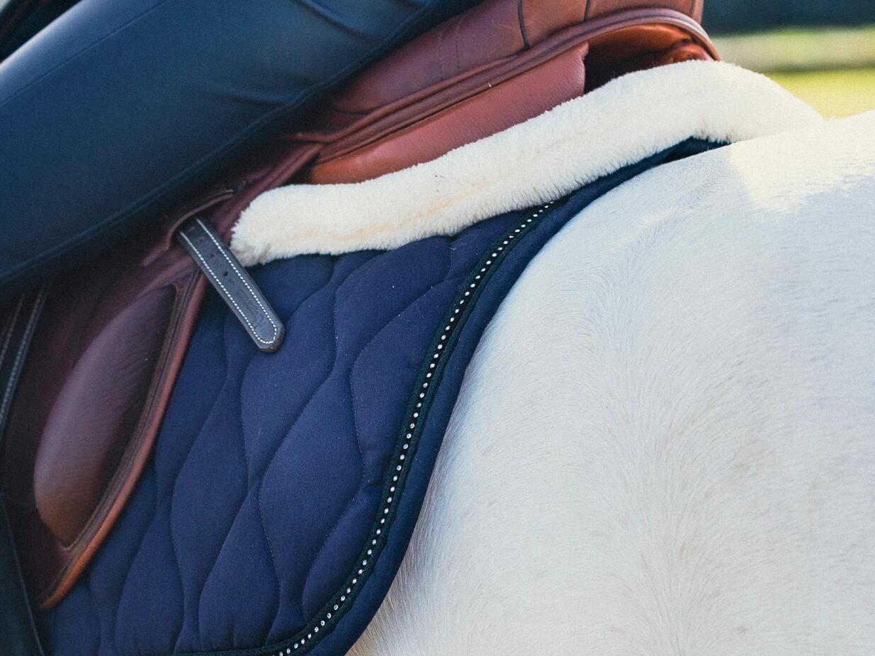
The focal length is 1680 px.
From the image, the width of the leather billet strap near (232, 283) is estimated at 0.020m.
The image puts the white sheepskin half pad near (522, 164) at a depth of 0.898m.
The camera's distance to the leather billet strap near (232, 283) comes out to 0.968m.
